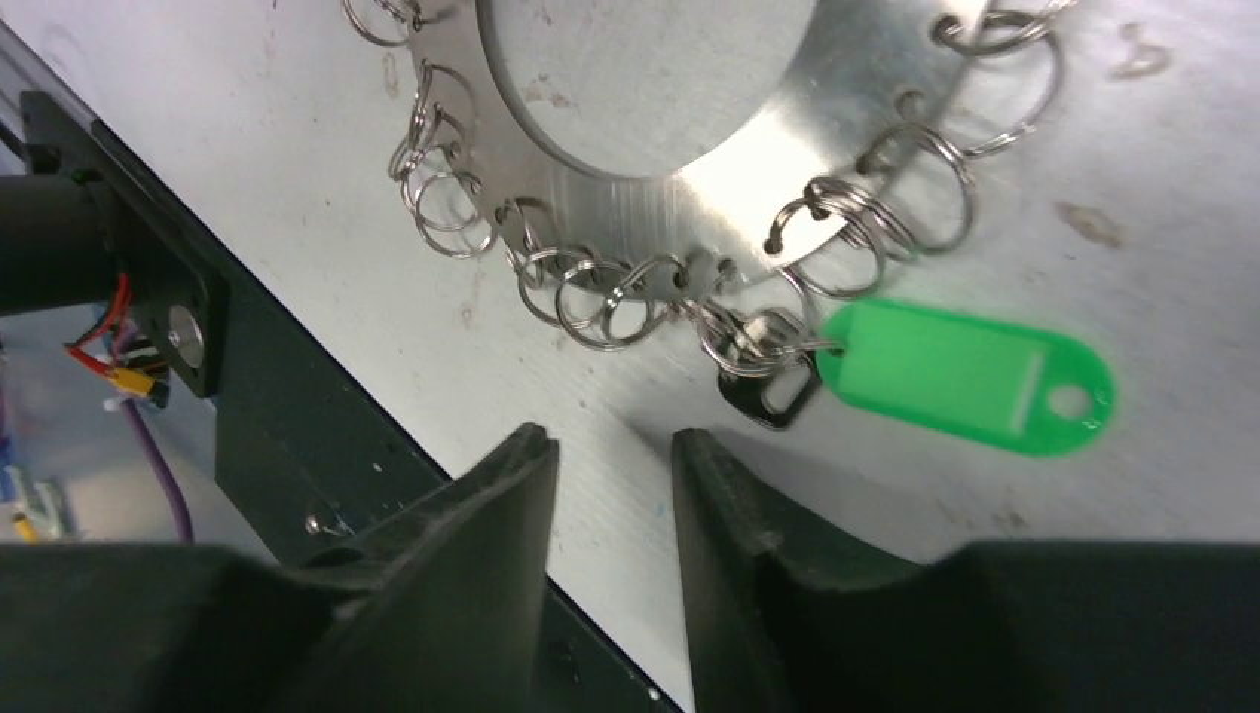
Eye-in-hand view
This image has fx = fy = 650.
Which is the far one, the green tag or the wide silvery disc? Reply in plain English.
Answer:
Farther: the wide silvery disc
How far should the jaws open to grab the green tag, in cm? No need to be exact. Reply in plain English.
Answer:
Around 2 cm across.
